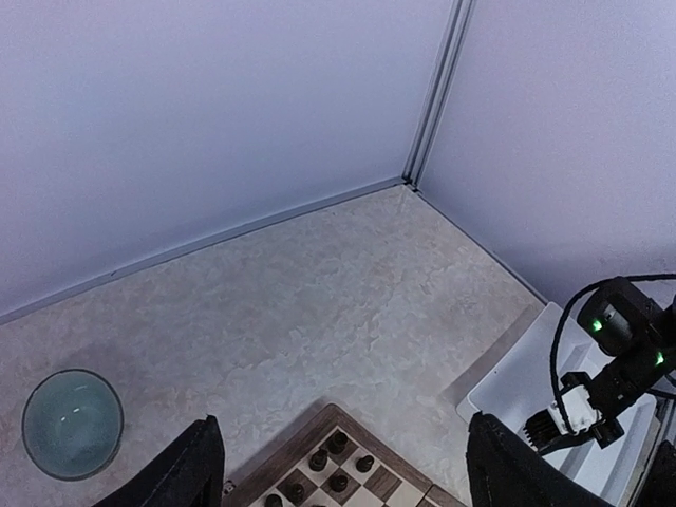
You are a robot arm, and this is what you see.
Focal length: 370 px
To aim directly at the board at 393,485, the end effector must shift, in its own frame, down.
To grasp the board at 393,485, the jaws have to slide right.
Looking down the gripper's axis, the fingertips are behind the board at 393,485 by 5.0in.
